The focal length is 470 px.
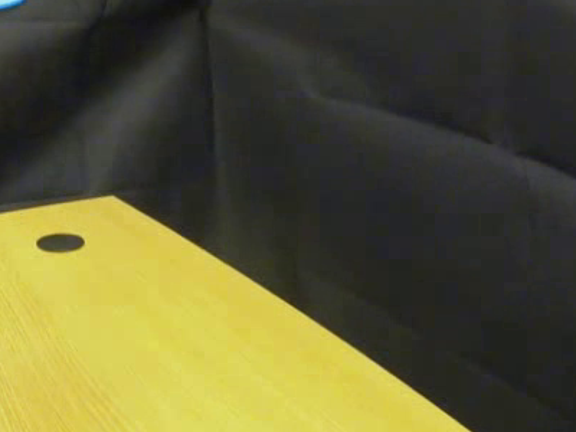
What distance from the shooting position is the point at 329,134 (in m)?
0.81

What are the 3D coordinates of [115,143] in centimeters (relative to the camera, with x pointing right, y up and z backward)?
(-29.3, 15.6, -81.2)

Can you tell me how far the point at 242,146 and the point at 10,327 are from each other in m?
0.67

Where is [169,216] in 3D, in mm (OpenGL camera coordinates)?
(-236, 0, -939)

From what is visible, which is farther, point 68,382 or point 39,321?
point 39,321

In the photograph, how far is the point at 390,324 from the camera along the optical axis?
0.77 m

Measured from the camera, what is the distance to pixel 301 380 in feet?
1.02

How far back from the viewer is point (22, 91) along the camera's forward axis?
661 mm

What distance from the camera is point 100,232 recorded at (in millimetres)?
501

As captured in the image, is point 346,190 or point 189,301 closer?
point 189,301

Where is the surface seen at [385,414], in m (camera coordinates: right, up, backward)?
(0.076, -0.140, -0.297)

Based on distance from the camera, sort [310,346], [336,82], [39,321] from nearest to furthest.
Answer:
1. [39,321]
2. [310,346]
3. [336,82]

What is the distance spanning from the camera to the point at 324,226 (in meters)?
0.83

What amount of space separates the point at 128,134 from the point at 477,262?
0.63 m

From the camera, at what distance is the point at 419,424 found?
0.29 metres

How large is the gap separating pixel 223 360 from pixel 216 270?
0.506ft

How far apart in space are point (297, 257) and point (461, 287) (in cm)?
31.0

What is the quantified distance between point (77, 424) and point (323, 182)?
662mm

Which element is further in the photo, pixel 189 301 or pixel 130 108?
pixel 130 108

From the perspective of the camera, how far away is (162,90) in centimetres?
85.8

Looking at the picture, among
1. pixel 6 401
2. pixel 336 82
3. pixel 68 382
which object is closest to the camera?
pixel 6 401

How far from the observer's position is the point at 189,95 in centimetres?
89.9

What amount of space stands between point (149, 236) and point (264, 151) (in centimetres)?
42.6
